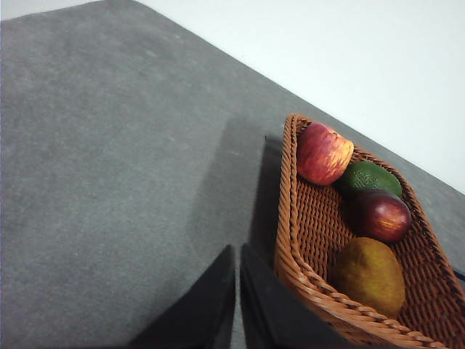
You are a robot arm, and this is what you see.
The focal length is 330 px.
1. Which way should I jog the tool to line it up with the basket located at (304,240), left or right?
Right, as far as I can tell.
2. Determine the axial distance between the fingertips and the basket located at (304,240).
Estimated 18.1 cm.
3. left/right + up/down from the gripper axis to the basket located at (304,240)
Go 6.5 cm to the right and 10.5 cm down.
